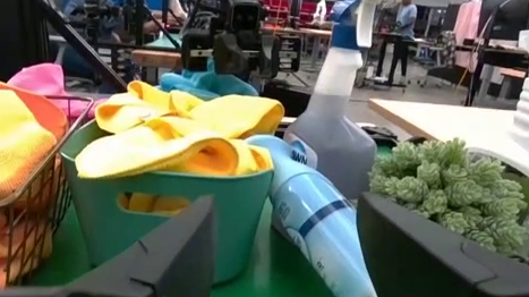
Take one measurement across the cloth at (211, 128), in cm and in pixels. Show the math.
Real span ≈ 18.3 cm
Opposite edges: (105, 130), (276, 127)
Span in pixels = √((276 − 105)² + (130 − 127)²) = 171 px
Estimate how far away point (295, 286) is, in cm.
35.1
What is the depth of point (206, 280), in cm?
9.1
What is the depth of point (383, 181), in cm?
35.0
